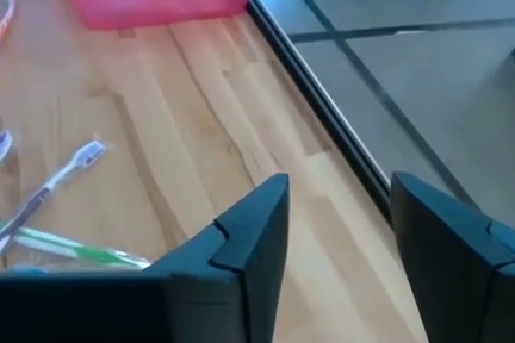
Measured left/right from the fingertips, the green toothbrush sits 245 mm left.
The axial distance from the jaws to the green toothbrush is 174 mm.
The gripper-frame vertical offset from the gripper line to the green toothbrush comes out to 147 mm down.
